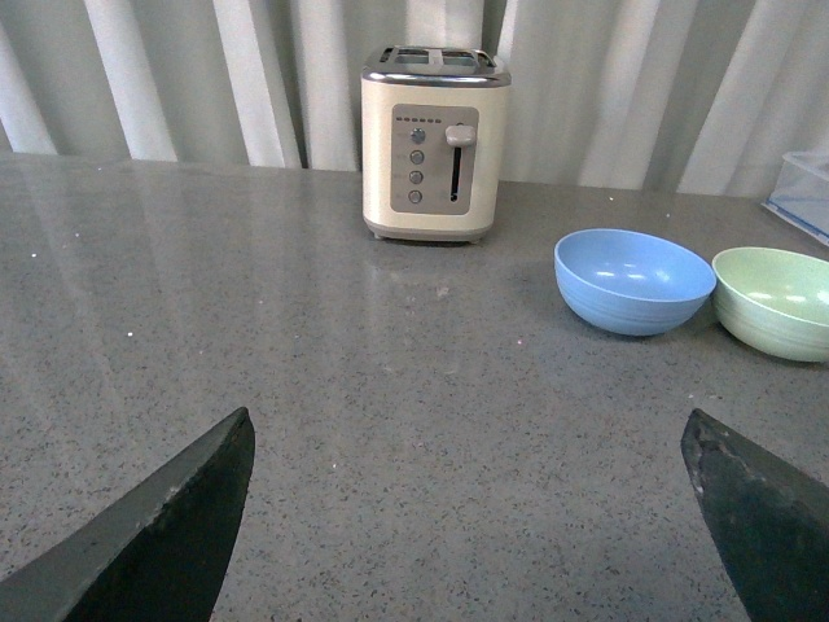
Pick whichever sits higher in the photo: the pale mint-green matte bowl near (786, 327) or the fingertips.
The pale mint-green matte bowl near (786, 327) is higher in the photo.
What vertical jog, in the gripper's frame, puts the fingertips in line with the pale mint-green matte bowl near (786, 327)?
Move 134 mm down.
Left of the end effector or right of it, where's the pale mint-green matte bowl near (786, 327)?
Right!
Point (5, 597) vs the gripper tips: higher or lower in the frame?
In the frame, point (5, 597) appears lower than the gripper tips.
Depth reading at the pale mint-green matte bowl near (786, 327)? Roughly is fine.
It's 395 mm away.
